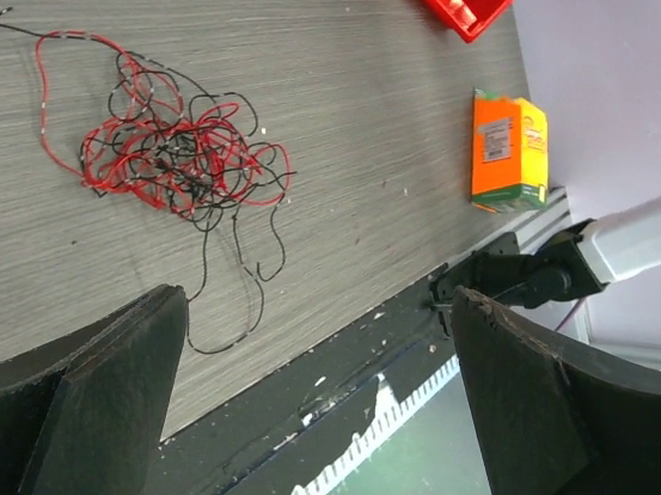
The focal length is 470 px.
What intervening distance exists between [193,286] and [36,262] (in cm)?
10.1

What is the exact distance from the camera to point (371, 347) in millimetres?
464

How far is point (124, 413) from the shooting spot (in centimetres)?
10.3

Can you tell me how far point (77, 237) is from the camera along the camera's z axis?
291 mm

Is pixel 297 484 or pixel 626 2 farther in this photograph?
pixel 626 2

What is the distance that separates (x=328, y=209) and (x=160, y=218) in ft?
0.517

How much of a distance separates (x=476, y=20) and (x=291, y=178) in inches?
12.74

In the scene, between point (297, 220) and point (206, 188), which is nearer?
point (206, 188)

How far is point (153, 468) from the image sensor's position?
31.7 cm

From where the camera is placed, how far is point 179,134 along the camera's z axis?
32.9 cm

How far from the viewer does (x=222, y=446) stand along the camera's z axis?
0.354 metres

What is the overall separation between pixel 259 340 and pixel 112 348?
0.288 meters

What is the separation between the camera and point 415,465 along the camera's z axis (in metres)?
0.499

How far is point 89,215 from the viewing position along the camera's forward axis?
0.296 meters

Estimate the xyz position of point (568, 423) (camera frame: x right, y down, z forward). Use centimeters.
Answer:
(4.0, 3.0, 8.0)

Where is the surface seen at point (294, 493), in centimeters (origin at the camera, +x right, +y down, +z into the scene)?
(-3.0, 20.5, 39.3)

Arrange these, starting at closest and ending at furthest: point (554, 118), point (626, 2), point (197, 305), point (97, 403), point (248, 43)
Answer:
point (97, 403), point (197, 305), point (248, 43), point (626, 2), point (554, 118)

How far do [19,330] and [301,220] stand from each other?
222 millimetres

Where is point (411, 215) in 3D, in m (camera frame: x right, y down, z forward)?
(0.089, -0.035, 0.513)

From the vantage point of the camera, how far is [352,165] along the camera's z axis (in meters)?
0.454

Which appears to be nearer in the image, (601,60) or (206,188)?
(206,188)

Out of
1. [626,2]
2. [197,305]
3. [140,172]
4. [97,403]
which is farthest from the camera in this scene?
[626,2]

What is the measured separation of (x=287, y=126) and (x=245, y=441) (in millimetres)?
261
